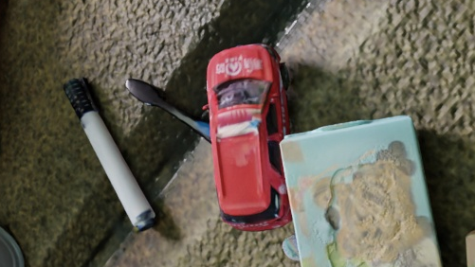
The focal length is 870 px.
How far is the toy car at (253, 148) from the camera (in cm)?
54.9
